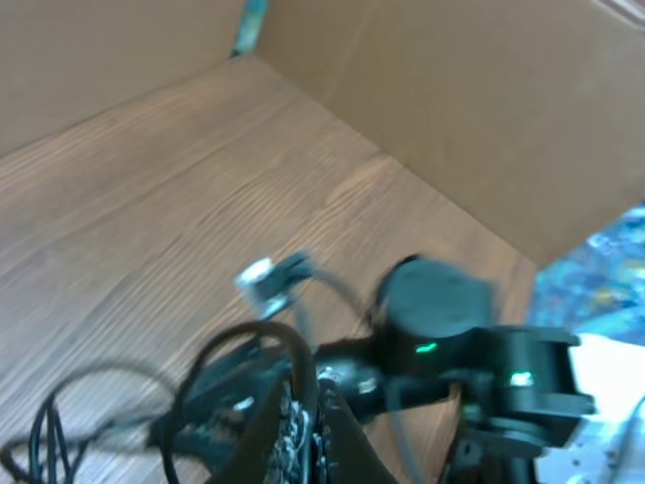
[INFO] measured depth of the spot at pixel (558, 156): 80.2 centimetres
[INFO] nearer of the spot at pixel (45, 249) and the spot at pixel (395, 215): the spot at pixel (45, 249)
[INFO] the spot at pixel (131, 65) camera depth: 70.8 centimetres
